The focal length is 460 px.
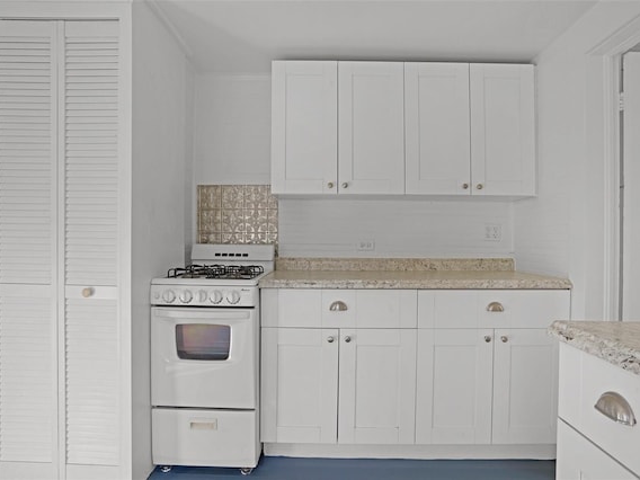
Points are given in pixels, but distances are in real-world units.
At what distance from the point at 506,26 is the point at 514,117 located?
1.86 feet

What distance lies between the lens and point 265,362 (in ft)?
8.16

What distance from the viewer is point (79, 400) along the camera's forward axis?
2211mm

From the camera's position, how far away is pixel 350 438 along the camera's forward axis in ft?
8.23

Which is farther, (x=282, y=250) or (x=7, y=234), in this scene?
(x=282, y=250)

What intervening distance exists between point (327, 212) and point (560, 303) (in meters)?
1.57

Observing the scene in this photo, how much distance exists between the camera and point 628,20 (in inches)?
80.6

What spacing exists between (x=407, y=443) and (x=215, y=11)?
2.50 metres

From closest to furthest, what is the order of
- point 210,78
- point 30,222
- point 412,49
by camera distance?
point 30,222
point 412,49
point 210,78

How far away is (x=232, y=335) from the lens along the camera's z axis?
2.37m

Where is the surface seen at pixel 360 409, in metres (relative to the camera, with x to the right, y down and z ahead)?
(0.22, 0.92, 2.50)

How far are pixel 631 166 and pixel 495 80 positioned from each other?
3.13 feet

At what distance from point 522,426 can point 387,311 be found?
967 millimetres

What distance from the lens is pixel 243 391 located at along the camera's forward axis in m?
2.38

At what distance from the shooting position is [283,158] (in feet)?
9.36

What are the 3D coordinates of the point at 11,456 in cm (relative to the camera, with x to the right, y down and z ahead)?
(-148, 104, 224)

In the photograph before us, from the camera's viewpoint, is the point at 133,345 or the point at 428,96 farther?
the point at 428,96

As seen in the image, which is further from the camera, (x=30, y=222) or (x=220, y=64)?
(x=220, y=64)

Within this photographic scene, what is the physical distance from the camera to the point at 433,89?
287 centimetres

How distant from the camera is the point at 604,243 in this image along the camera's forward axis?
7.81 feet

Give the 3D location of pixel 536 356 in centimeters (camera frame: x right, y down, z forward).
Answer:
(117, 63, 249)

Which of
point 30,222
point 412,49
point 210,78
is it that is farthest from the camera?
point 210,78

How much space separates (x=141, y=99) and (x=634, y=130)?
2469 mm
